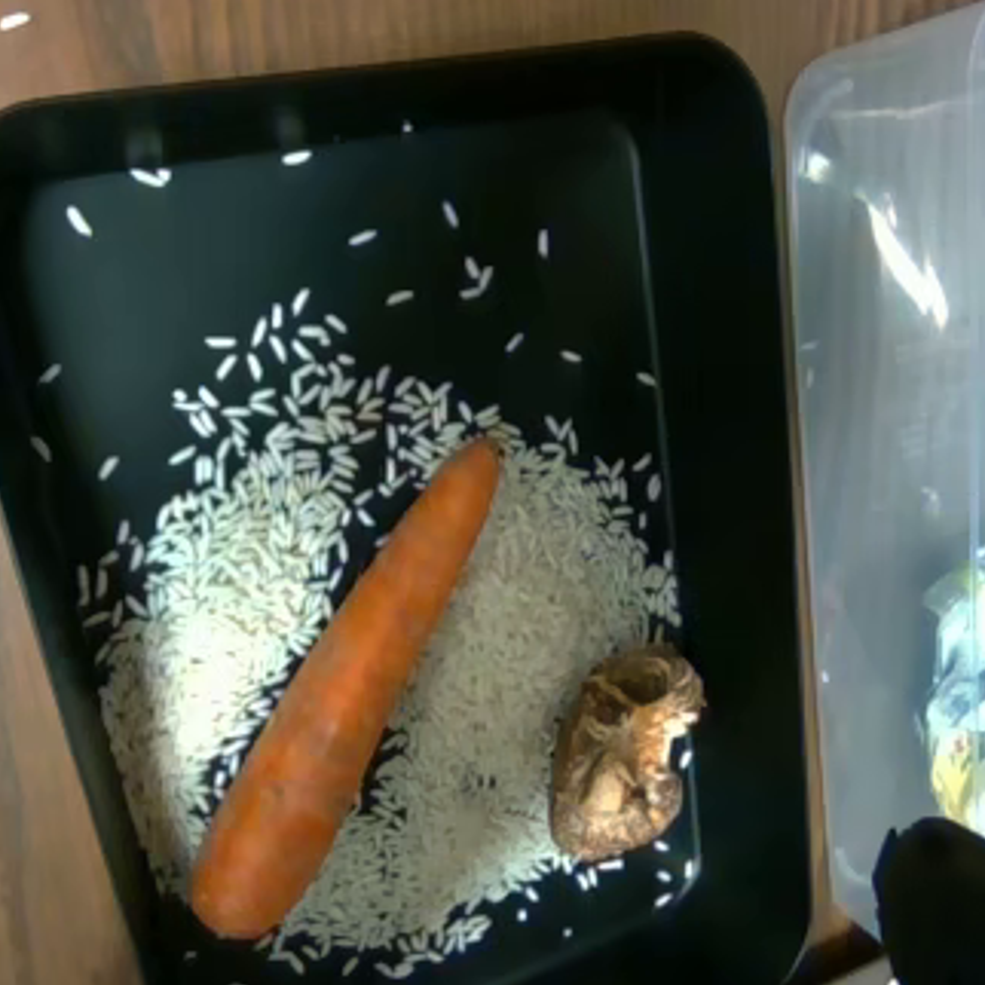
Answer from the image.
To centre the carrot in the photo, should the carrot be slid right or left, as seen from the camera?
right
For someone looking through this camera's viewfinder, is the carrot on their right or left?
left
